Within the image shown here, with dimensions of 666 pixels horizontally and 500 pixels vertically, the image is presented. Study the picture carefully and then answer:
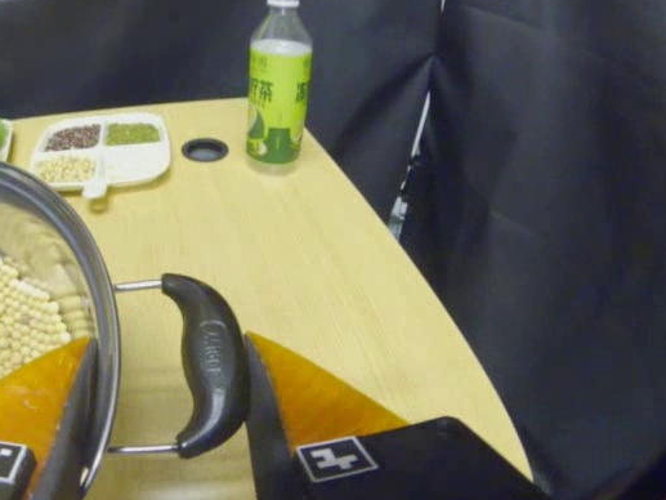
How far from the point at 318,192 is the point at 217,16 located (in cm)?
42.6

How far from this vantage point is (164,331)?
270mm

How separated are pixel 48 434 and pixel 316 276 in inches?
10.83

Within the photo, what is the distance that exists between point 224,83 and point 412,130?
1.484ft

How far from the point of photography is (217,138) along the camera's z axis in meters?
0.48

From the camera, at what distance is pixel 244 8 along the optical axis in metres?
0.58

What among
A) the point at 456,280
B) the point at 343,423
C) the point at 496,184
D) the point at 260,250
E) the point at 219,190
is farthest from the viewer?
the point at 456,280

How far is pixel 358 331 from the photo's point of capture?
30.6 centimetres

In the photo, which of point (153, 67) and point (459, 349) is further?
point (153, 67)

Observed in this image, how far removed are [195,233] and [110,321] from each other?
9.54 inches

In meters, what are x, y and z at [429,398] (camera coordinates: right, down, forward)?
(0.077, 0.116, 0.272)

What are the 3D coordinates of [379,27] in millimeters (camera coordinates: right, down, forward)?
(127, -460, 697)

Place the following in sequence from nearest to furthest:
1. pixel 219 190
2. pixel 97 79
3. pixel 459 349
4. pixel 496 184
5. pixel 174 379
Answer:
pixel 174 379, pixel 459 349, pixel 219 190, pixel 97 79, pixel 496 184

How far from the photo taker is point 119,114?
0.47 m

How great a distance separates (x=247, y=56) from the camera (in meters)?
0.65

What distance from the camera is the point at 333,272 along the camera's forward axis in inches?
13.64

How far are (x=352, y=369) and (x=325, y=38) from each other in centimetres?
64.9

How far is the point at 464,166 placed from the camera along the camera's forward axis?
31.64 inches

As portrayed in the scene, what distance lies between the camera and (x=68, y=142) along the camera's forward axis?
0.40 m

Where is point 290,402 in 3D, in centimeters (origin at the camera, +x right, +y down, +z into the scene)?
(-0.8, 4.5, 10.4)

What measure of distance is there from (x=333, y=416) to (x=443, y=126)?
83.1 centimetres

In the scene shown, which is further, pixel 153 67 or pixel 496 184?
pixel 496 184

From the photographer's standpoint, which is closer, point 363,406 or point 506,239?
point 363,406
